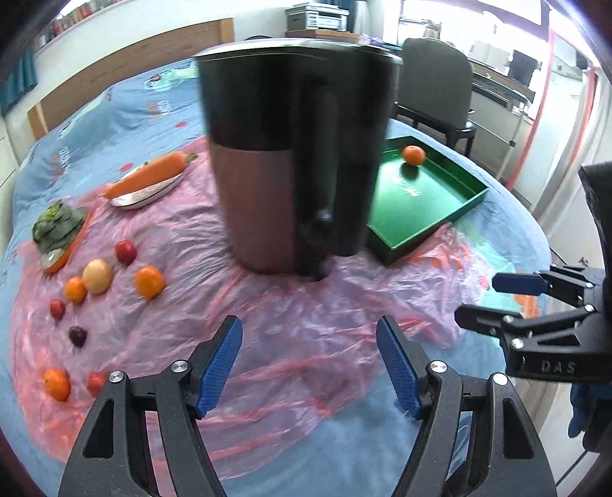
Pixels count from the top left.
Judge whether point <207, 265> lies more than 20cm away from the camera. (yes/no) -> Yes.
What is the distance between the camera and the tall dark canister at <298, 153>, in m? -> 0.151m.
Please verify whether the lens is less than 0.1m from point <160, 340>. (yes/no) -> No.
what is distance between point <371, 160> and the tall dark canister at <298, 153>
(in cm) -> 5.8cm.
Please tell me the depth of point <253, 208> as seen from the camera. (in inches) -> 7.9in.
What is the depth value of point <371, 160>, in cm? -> 11.5cm.
